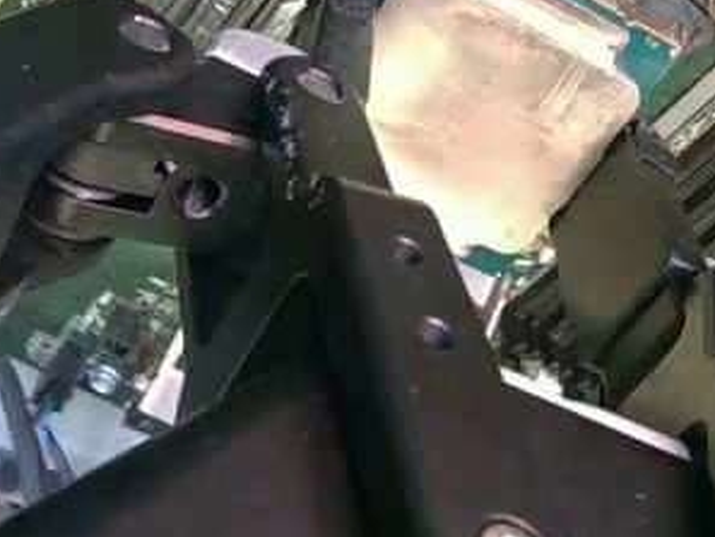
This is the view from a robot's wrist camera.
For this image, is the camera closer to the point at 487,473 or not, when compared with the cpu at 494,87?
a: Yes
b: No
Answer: a
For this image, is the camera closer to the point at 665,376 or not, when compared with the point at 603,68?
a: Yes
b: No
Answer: a
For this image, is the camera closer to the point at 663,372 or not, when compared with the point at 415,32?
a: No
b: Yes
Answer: b
